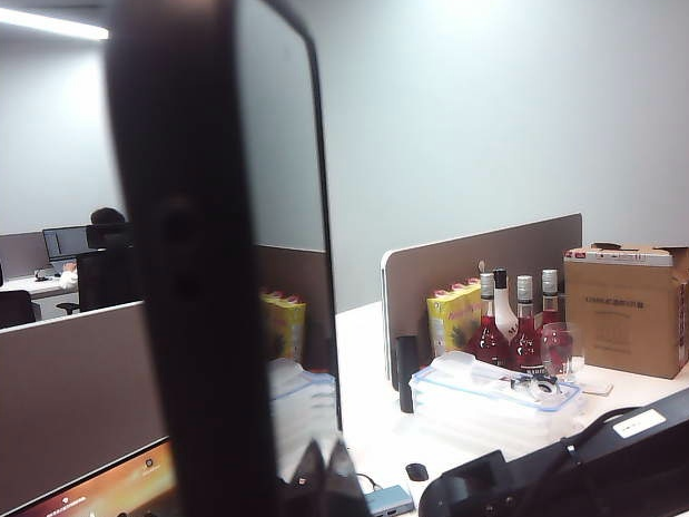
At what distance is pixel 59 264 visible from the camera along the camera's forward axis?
3.721 m

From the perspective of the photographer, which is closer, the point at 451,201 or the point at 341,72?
the point at 451,201

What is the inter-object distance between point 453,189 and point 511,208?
338 millimetres

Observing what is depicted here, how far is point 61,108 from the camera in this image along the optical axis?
146.96 inches

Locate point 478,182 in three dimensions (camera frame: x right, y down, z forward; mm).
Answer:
(663, -379, 2494)

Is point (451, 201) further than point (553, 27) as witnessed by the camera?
Yes

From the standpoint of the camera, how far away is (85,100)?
380.6 cm

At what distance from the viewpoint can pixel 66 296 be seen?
3.595m

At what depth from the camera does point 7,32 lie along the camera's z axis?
354.8 centimetres

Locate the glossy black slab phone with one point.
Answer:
(190, 267)

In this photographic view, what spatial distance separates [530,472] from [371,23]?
9.739 feet

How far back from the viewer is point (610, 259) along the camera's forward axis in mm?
1198

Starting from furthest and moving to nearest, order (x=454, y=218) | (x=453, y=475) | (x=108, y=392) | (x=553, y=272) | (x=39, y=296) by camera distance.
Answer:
1. (x=39, y=296)
2. (x=454, y=218)
3. (x=553, y=272)
4. (x=108, y=392)
5. (x=453, y=475)

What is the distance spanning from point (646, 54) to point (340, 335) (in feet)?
5.136

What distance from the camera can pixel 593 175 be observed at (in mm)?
2095

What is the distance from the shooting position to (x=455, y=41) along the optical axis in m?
2.485

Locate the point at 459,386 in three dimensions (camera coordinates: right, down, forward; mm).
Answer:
(210, 234, 921)

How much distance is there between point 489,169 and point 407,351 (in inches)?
62.97
